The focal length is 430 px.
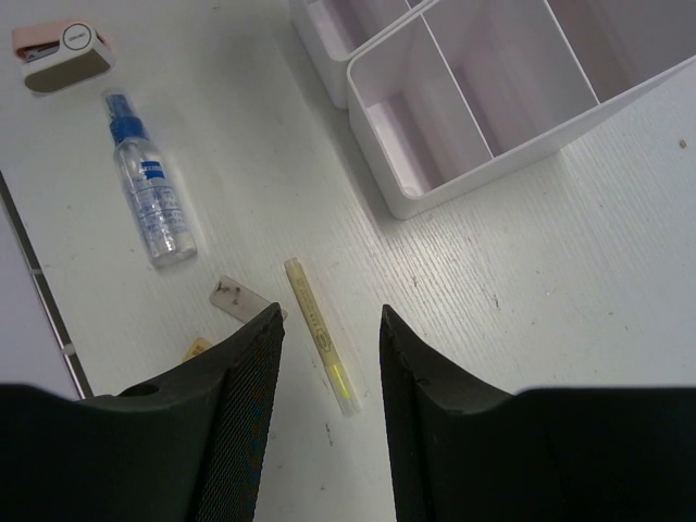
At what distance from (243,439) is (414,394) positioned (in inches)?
1.62

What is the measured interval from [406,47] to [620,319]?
0.243 m

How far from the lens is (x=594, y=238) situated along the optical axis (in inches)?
12.38

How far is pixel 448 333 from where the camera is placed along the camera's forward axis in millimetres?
309

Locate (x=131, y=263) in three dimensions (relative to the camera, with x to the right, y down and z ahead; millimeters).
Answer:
(-162, -3, 315)

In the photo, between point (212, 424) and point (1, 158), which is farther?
point (1, 158)

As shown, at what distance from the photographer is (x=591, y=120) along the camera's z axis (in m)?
0.233

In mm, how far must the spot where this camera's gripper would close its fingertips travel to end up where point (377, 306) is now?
165

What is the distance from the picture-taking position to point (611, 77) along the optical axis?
9.54 inches

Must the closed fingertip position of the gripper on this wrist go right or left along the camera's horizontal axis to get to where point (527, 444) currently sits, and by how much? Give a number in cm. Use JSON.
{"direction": "right", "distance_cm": 2.1}

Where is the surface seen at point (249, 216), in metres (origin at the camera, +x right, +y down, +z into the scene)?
(-0.074, -0.038, 0.317)

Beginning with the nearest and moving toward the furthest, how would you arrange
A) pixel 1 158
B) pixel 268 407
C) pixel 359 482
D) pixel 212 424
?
pixel 212 424 → pixel 268 407 → pixel 359 482 → pixel 1 158

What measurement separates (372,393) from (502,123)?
21.3 centimetres

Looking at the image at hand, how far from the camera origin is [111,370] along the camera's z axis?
0.308 meters

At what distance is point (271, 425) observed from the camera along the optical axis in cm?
30.5

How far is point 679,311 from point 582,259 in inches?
3.14

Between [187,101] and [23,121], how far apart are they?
5.04 inches

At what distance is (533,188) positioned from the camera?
1.043 feet

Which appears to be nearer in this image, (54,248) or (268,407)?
(268,407)

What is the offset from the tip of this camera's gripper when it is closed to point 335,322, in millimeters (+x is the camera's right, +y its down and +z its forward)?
(-3, 23, 161)

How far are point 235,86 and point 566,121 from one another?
0.234 m

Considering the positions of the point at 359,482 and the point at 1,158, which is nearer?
the point at 359,482

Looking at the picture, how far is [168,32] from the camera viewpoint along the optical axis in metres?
0.330

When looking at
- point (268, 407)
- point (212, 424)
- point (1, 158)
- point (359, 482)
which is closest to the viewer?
point (212, 424)

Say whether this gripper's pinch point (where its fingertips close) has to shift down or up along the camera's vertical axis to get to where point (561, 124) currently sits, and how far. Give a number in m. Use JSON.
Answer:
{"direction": "up", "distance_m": 0.089}

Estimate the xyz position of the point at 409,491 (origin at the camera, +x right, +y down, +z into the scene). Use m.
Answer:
(0.011, 0.042, 0.079)

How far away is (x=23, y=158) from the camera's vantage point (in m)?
0.322
